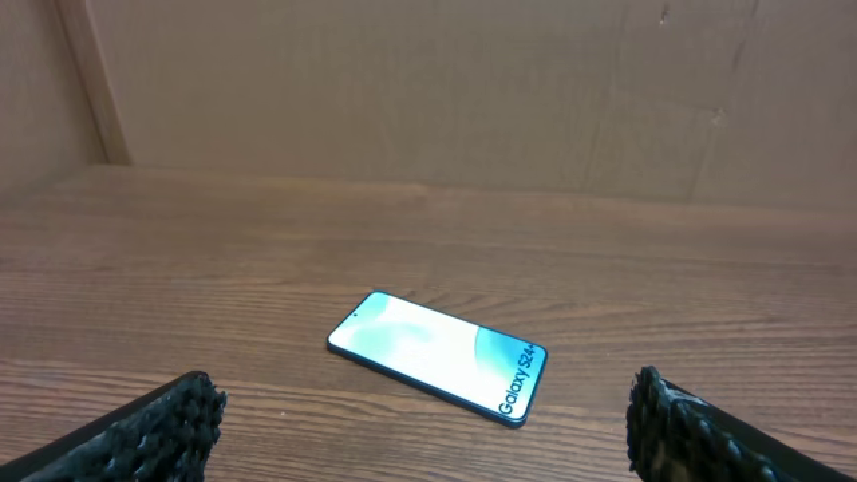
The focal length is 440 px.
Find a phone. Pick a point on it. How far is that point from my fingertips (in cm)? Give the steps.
Where the fingertips would meet: at (425, 395), depth ~ 9.5 cm
Phone: at (474, 366), depth ~ 31.3 cm
Forward = object depth - fingertip depth = 31.3 - 9.5 = 21.8 cm
Right of the fingertips ~ 3.3 cm
Down from the fingertips ~ 5.6 cm
Total distance = sqrt(forward**2 + right**2 + down**2) = sqrt(21.8**2 + 3.3**2 + 5.6**2) = 22.7 cm
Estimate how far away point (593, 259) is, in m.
0.458
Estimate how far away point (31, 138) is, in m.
0.562
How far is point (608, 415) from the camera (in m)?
0.291
